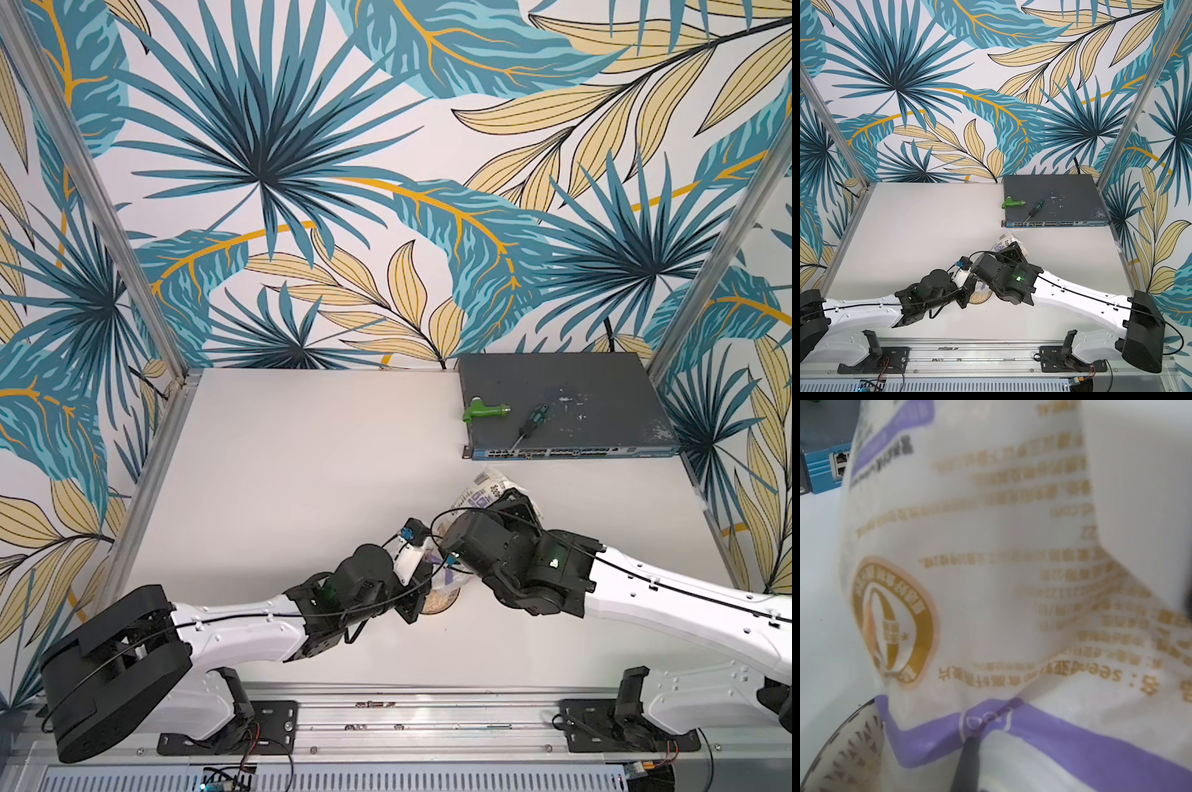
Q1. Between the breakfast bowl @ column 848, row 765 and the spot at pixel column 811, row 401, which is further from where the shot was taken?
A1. The spot at pixel column 811, row 401.

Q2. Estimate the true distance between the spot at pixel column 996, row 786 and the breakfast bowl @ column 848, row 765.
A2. 9.5 cm.

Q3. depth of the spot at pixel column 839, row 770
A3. 11.4 cm.

